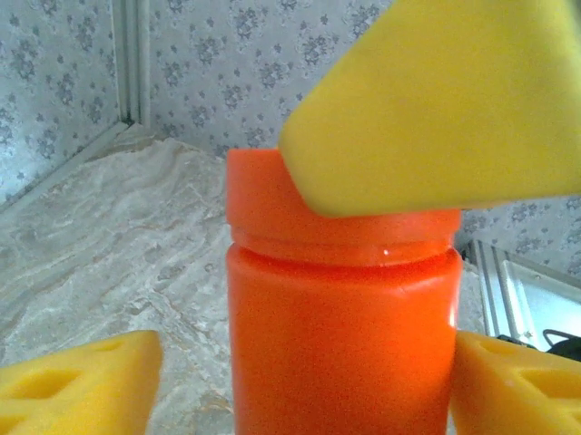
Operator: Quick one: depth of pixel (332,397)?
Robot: 6.4 cm
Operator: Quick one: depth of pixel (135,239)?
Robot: 50.0 cm
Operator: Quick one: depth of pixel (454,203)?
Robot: 4.3 cm
